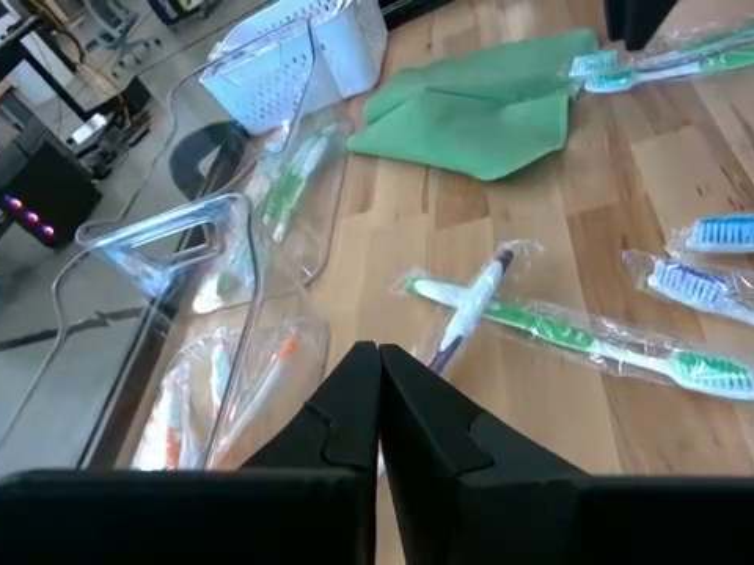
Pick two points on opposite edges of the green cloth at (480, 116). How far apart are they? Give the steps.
Physical span: about 18.0 cm
Opposite edges: (353, 150), (571, 92)
Apparent span = sqrt((571 - 353)^2 + (150 - 92)^2) = 226 px
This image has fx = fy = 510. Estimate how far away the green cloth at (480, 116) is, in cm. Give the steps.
Distance = focal length * physical span / apparent span = 510 * 18.0 / 226 = 40.6 cm
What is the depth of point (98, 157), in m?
3.702
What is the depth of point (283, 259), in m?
0.408
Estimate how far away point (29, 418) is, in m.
2.066
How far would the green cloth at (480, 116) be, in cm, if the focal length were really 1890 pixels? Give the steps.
Distance = focal length * physical span / apparent span = 1890 * 18.0 / 226 = 150.5 cm
